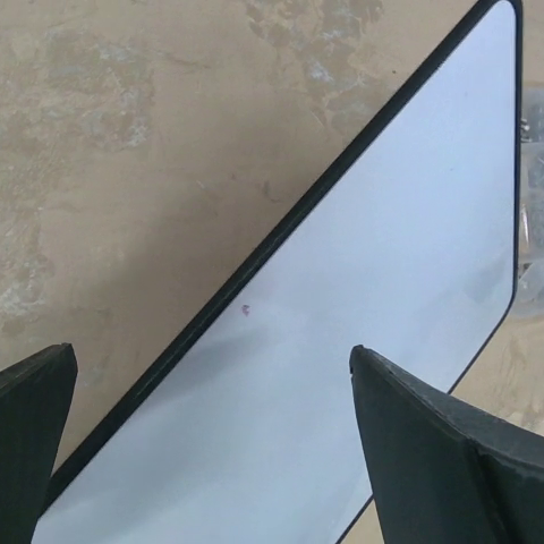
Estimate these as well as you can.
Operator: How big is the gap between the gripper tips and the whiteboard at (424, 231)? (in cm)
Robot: ~15.3 cm.
